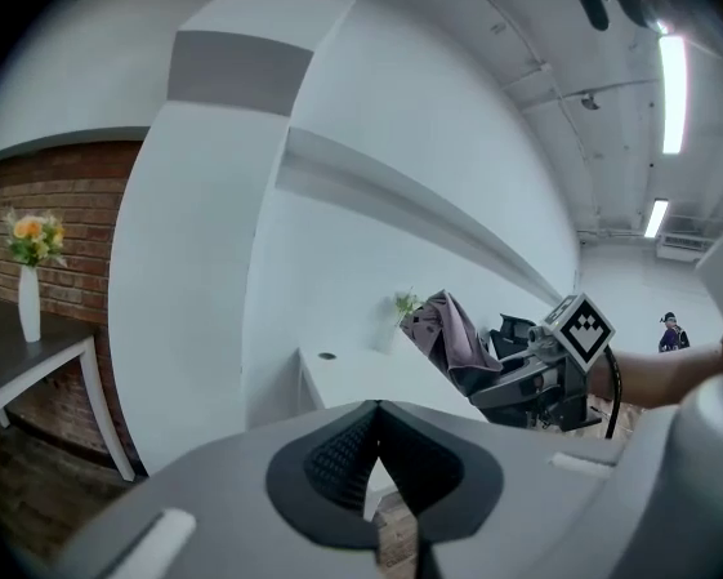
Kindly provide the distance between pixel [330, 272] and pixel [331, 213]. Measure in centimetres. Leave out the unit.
23.0
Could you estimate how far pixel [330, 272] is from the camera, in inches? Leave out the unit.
29.5
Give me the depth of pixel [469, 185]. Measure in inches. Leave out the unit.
33.7
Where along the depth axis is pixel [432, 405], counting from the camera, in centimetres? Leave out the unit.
44.4
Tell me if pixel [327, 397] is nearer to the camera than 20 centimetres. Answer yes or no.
no
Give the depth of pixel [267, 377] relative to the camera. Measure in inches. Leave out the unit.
26.4
